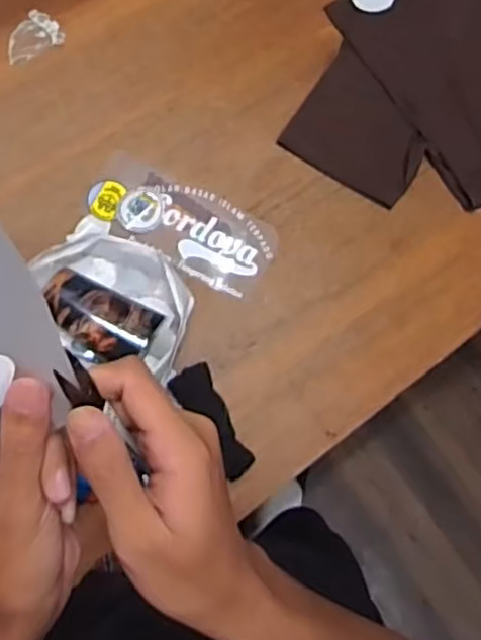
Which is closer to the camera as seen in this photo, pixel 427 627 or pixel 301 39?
pixel 301 39

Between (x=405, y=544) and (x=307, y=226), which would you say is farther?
(x=405, y=544)

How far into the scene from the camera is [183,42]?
35.59 inches

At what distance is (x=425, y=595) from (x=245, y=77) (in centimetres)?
123.5

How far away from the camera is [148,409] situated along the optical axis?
11.89 inches

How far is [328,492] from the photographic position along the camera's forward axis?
1626mm

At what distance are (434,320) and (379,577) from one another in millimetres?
954

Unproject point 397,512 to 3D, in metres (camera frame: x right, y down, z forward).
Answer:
(0.345, 0.420, 1.638)

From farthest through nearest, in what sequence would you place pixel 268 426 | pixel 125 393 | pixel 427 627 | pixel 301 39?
pixel 427 627 > pixel 301 39 > pixel 268 426 > pixel 125 393

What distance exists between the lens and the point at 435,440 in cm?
165.9

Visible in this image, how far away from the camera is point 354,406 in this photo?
0.850m

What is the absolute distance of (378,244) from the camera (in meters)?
0.881

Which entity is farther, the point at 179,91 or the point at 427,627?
the point at 427,627

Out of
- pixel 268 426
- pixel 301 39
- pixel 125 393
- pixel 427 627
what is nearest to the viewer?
pixel 125 393

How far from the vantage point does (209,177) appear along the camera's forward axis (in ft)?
2.877

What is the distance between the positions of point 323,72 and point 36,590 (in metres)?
0.776

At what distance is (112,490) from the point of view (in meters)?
0.291

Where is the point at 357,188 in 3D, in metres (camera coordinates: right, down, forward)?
(0.150, -0.172, 0.886)

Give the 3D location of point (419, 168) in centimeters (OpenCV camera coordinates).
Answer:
(23.5, -20.1, 90.2)

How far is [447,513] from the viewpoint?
5.419 ft

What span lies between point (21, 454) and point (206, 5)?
80.6 centimetres

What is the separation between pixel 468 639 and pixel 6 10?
152.9 centimetres

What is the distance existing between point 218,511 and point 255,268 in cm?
56.5
